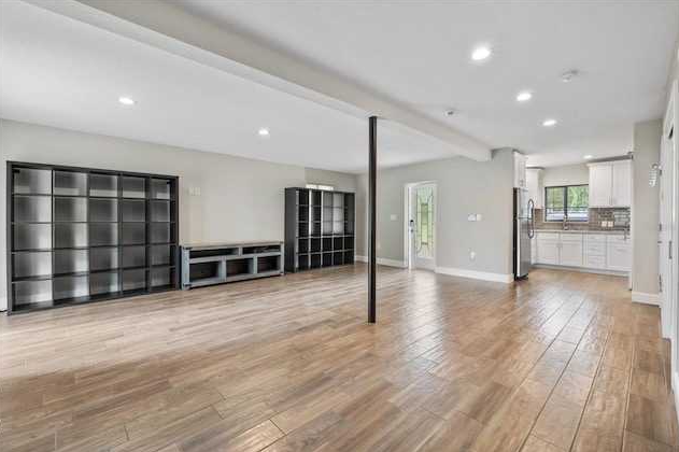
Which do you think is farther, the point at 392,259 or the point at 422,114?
the point at 392,259

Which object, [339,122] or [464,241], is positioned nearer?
[339,122]

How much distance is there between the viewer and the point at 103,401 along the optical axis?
1854mm

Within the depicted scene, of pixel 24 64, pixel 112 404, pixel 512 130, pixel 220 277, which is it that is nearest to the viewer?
pixel 112 404

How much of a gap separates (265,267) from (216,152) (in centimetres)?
251

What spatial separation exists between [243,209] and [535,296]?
541cm

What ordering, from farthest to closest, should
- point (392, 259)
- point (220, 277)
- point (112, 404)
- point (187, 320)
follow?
1. point (392, 259)
2. point (220, 277)
3. point (187, 320)
4. point (112, 404)

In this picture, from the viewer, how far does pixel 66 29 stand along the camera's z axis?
6.67 ft

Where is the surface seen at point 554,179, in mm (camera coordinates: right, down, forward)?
(5217, -1134, 7224)

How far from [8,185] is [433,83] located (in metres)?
5.00

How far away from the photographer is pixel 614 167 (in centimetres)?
615

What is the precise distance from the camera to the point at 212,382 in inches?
81.8

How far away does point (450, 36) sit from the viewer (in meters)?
2.12

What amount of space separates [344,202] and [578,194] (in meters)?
5.54

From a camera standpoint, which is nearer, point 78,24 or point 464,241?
point 78,24

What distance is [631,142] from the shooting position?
16.7ft

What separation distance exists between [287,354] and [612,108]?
178 inches

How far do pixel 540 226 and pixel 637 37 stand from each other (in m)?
6.20

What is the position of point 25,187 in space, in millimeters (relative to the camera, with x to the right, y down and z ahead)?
(-4127, -501, 3893)

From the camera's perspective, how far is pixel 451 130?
4.40 meters

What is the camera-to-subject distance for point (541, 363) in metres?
2.35

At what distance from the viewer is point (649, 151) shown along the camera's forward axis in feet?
12.9

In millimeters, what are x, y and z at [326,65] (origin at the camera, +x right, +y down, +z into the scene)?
(-112, -1374, 2544)
